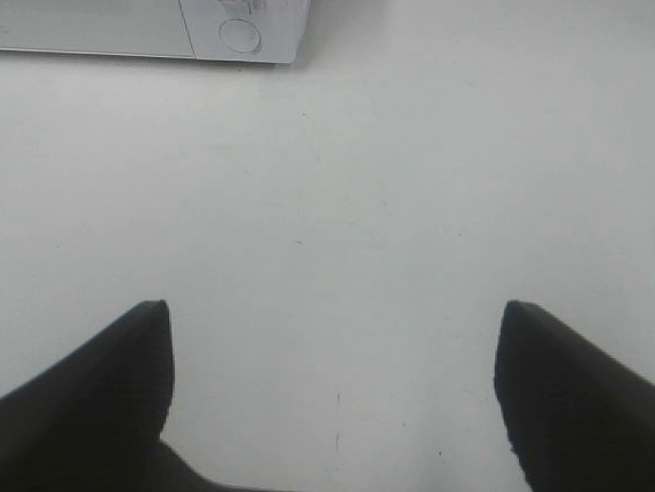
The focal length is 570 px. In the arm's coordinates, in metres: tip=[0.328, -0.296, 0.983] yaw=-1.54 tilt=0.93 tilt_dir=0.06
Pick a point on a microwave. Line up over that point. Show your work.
Microwave: pixel (188, 0)
Going straight down, the gripper lands at: (340, 481)
Gap right in the image ≈ -0.121 m
Gap up in the image ≈ 0.351 m
Image right, in the arm's axes = (cos(yaw), sin(yaw)) = (cos(-1.54), sin(-1.54)) = (0.031, -1.000)
Image up, in the arm's axes = (-sin(yaw), cos(yaw)) = (1.000, 0.031)
Move = gap right × image right + gap up × image up = -0.121 × (0.031, -1.000) + 0.351 × (1.000, 0.031) = (0.347, 0.132) m
Goal = tip + move = (0.328, -0.296) + (0.347, 0.132) = (0.675, -0.164) m
Length of the move = √(0.347² + 0.132²) = 0.371 m
Lined up before moving (within 0.02 m)? 0.371 ≥ 0.02, so no
